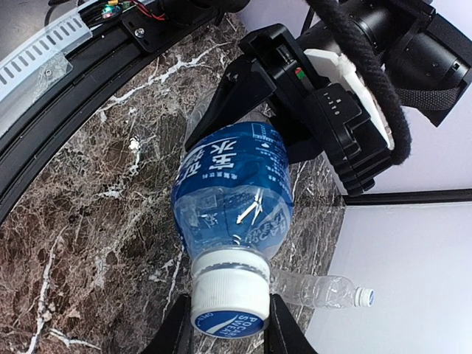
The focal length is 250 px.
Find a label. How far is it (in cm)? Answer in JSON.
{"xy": [232, 184], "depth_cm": 10.6}
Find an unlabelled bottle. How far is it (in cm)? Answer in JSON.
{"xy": [317, 289], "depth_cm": 37.0}
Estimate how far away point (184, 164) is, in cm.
13.0
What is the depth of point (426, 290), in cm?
47.7
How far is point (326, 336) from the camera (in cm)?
56.8
